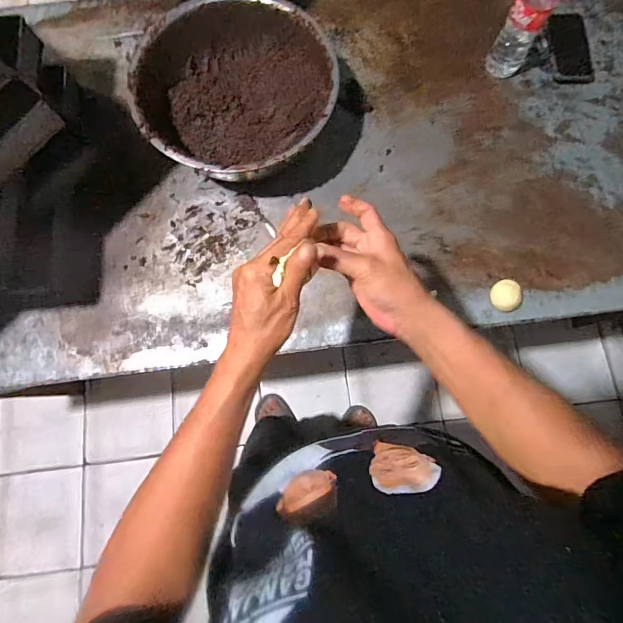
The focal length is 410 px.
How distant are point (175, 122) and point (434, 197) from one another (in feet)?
1.675

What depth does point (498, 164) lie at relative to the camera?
777 mm

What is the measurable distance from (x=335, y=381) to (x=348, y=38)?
1057 mm

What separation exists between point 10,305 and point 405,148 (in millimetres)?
740

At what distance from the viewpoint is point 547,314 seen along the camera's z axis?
705mm

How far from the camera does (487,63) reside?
0.788m

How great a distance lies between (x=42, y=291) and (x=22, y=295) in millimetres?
28

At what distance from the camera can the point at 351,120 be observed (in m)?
0.771

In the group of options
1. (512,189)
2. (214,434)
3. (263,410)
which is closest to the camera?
(214,434)

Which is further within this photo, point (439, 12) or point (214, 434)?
point (439, 12)

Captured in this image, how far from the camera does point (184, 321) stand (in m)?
0.723

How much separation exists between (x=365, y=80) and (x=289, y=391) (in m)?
1.033

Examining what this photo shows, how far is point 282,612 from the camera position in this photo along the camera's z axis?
9.28 inches

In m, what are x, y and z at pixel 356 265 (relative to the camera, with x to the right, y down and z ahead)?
(0.045, -0.047, 0.401)

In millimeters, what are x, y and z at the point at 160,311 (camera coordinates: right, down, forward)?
(-264, -2, 727)

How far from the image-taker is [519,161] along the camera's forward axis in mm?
774

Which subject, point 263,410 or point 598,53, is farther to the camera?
point 263,410

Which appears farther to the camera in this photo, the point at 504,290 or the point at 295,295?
the point at 504,290

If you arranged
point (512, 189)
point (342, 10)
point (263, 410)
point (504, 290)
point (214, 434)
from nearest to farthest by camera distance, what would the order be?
point (214, 434)
point (504, 290)
point (512, 189)
point (342, 10)
point (263, 410)

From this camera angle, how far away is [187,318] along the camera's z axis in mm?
725

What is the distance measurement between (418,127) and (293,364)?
36.77 inches

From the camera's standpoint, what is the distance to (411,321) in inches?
16.10

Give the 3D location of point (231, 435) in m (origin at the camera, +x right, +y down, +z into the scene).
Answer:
(-0.071, 0.109, 0.377)
